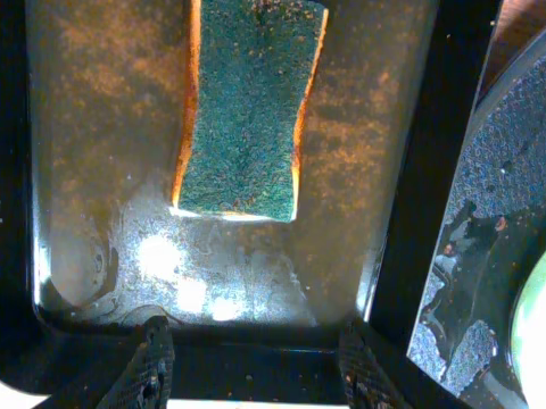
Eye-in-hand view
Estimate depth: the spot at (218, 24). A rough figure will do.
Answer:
135mm.
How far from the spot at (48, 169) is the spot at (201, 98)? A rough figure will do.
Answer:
84mm.
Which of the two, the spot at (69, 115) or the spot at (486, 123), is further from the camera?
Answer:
The spot at (486, 123).
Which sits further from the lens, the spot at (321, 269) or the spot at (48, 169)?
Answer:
The spot at (321, 269).
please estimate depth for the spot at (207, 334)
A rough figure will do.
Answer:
198mm.
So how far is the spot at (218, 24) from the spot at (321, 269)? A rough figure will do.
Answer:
128mm.
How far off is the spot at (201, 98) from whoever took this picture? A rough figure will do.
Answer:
143mm.
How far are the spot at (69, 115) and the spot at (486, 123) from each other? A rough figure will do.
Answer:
200mm.
